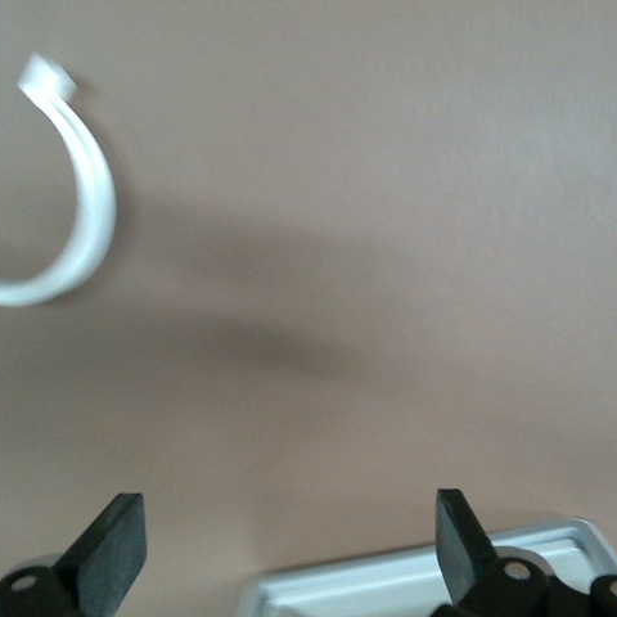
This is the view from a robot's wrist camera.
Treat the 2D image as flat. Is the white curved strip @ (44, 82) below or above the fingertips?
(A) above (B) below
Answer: (A)
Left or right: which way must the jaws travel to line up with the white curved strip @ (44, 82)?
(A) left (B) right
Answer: (A)
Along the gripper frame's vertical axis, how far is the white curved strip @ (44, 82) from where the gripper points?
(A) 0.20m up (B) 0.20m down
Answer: (A)
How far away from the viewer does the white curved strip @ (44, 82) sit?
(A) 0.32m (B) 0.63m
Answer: (A)
